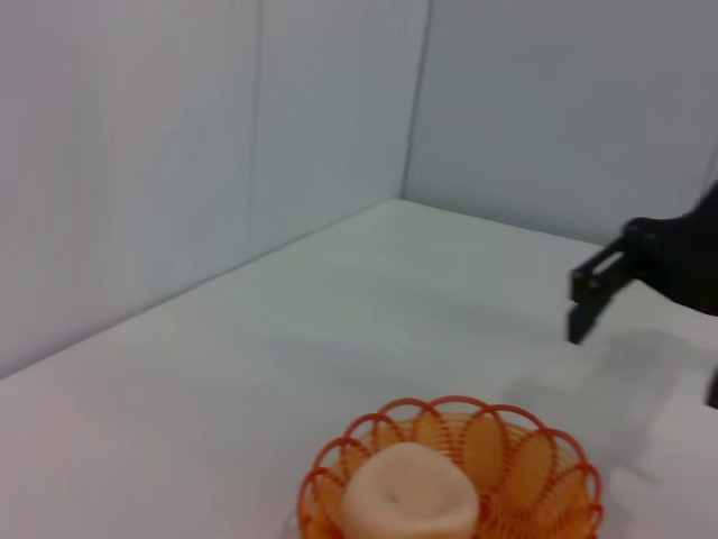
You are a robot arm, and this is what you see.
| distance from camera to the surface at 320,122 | 0.751 metres |
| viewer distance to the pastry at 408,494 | 0.315 metres |
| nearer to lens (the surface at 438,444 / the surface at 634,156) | the surface at 438,444 |
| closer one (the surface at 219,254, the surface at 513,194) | the surface at 219,254 |
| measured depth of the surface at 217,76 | 0.583 metres |
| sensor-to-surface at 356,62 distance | 0.782 metres |
